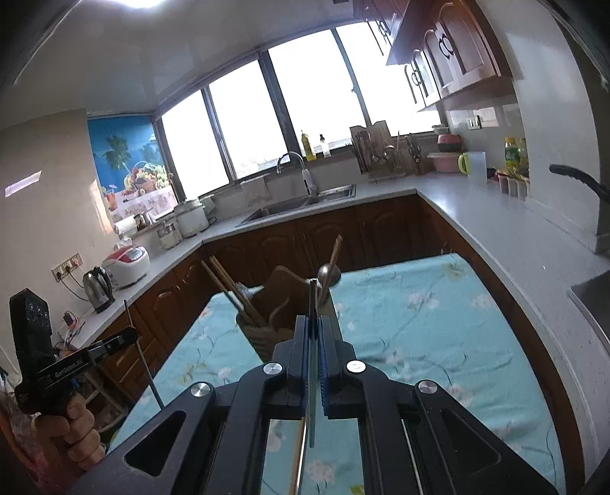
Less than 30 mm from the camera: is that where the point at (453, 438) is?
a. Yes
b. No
b. No
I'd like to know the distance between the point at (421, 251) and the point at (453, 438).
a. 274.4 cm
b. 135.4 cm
b. 135.4 cm
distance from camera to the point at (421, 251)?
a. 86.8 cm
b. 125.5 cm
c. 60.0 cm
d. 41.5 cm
b. 125.5 cm
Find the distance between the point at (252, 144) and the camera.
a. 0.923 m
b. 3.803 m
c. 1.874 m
c. 1.874 m
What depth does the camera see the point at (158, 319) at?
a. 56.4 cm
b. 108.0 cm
b. 108.0 cm
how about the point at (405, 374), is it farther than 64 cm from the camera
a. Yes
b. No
b. No
